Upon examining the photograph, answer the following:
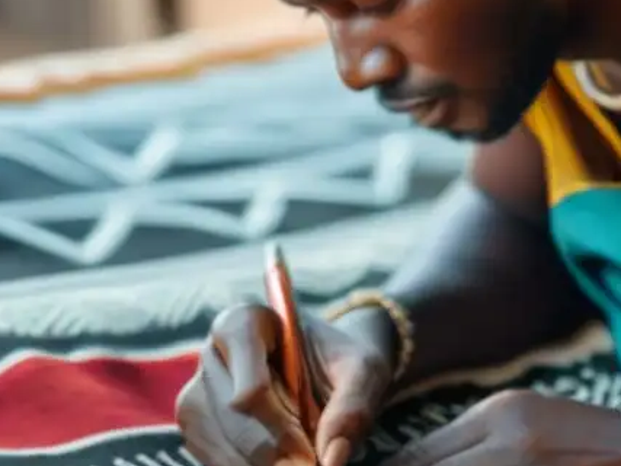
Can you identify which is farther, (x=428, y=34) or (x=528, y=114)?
(x=528, y=114)

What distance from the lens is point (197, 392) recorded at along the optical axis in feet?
4.08

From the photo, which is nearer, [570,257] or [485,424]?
[485,424]

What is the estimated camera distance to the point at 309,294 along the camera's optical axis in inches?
60.1

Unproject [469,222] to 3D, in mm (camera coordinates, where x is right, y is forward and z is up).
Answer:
(141, 1490, 10)

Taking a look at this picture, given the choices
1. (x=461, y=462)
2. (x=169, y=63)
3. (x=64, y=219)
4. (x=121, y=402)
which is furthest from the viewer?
(x=169, y=63)

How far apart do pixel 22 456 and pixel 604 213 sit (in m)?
0.49

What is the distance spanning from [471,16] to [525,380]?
377 mm

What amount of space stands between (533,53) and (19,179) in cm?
74

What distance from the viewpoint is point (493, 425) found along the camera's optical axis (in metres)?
1.12

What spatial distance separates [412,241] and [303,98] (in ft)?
1.46

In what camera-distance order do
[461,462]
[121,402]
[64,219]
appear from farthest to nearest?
[64,219], [121,402], [461,462]

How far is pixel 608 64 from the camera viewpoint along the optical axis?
4.40 feet

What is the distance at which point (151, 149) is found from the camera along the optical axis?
1856 mm

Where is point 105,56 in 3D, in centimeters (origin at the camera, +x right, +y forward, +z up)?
(-26, 214, 22)

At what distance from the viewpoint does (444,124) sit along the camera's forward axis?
1206mm

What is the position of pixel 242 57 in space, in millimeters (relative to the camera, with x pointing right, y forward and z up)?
(-88, 2178, 226)

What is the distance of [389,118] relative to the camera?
1.96 m

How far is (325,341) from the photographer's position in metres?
1.31

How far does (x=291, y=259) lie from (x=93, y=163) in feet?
1.07

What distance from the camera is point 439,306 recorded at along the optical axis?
1393 mm

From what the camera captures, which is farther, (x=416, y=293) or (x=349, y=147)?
(x=349, y=147)

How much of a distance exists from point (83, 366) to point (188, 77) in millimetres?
786
